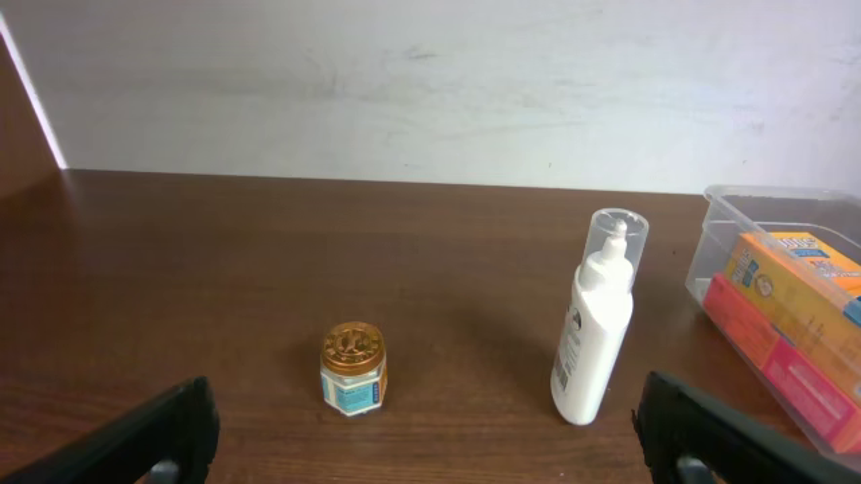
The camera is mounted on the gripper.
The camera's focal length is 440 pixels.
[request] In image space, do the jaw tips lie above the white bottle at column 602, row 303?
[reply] No.
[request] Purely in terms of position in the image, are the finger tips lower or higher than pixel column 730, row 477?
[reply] Higher.
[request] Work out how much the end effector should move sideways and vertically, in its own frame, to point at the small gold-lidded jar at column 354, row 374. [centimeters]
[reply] Left: 4.7 centimeters / down: 11.7 centimeters.
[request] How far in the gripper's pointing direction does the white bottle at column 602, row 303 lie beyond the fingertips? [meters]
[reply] 0.130 meters.
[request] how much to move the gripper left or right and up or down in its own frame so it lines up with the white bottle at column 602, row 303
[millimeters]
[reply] Right: 93 millimeters / down: 62 millimeters.
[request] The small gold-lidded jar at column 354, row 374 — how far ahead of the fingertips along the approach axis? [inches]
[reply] 5.2 inches.
